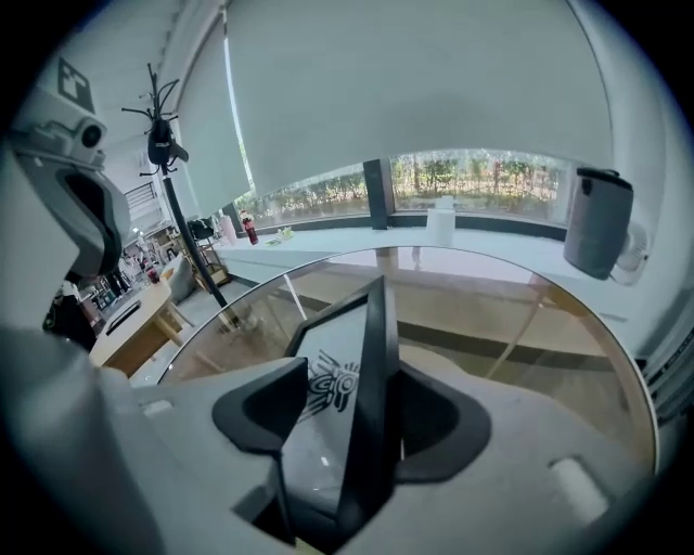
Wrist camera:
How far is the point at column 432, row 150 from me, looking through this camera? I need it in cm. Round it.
45 cm.
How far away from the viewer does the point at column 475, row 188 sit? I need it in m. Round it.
0.60 m.
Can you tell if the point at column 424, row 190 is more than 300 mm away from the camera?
Yes.
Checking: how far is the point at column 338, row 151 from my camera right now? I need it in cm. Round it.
62 cm.
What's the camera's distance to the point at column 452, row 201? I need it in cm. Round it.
69 cm.
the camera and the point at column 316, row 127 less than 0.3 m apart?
No.
